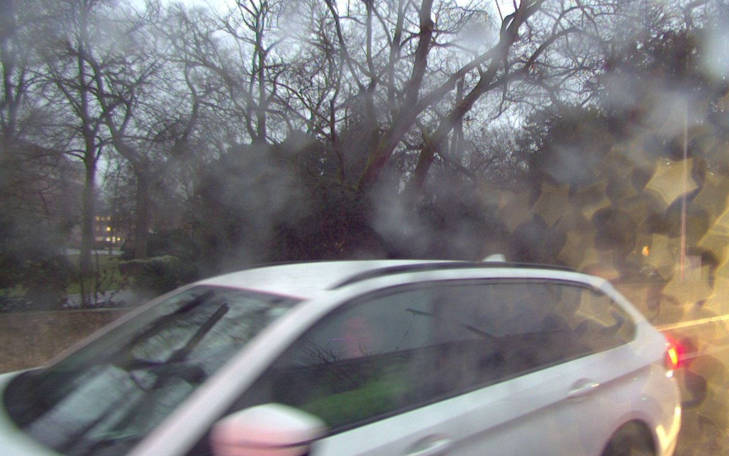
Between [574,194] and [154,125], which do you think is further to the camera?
[154,125]

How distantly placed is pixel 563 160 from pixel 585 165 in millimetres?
578

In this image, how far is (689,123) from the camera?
1916 centimetres

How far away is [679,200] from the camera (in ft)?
56.9

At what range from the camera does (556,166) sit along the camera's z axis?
15289mm

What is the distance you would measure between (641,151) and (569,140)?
200 centimetres

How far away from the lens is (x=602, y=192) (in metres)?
14.2

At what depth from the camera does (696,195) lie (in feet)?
59.2

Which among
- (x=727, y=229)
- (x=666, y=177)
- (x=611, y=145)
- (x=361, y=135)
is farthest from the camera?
(x=666, y=177)

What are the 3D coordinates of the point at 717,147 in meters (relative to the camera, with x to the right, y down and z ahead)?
(12.19, -2.67, 17.83)

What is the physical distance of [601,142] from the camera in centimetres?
1533

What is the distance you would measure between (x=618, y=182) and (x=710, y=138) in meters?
7.10

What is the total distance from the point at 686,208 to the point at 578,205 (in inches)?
240

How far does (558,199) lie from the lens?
44.7 feet

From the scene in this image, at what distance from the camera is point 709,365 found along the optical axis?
1762 centimetres

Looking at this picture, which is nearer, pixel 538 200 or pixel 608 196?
pixel 608 196

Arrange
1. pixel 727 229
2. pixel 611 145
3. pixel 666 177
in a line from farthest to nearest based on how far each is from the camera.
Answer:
pixel 666 177 → pixel 727 229 → pixel 611 145

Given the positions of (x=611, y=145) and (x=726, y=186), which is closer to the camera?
(x=611, y=145)

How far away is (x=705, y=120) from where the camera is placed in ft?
62.3

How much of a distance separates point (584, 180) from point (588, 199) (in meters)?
0.50

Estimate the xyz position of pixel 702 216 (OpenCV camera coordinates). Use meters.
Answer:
(11.85, -0.39, 18.06)

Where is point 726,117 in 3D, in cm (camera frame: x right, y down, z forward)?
(1197, -351, 1710)

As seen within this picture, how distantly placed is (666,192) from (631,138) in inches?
169
